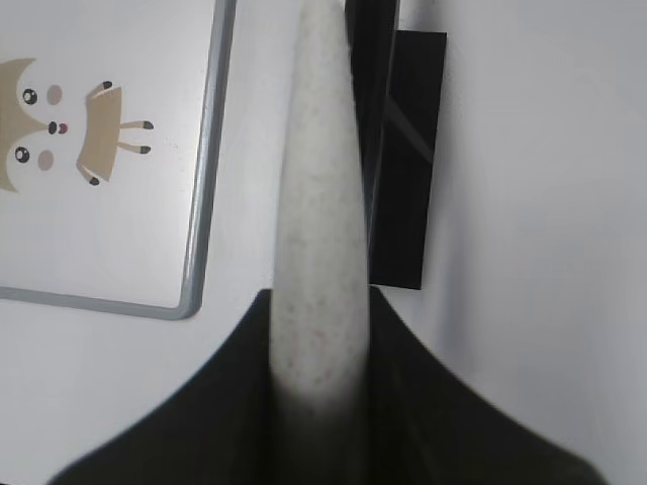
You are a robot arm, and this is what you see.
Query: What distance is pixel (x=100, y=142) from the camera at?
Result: roughly 318 mm
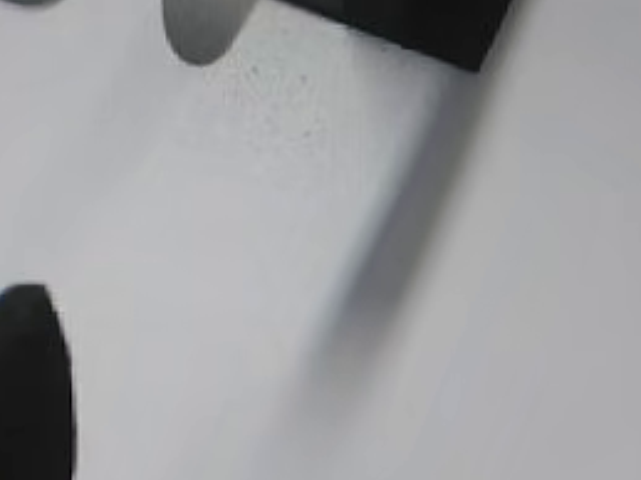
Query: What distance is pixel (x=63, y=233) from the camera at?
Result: roughly 362 mm
